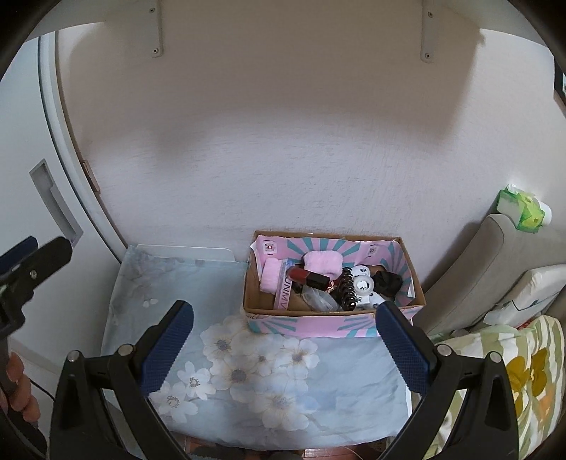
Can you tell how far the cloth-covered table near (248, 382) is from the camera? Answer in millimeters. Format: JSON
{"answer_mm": 322}

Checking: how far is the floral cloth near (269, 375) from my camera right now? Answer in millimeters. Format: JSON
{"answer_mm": 332}

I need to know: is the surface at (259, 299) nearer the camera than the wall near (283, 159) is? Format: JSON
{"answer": false}

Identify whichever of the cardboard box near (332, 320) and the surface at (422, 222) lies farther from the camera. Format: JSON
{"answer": "surface at (422, 222)"}

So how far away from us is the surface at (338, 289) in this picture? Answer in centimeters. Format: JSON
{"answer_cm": 39.3}

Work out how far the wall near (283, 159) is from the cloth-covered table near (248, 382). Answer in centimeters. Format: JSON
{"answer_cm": 38.5}

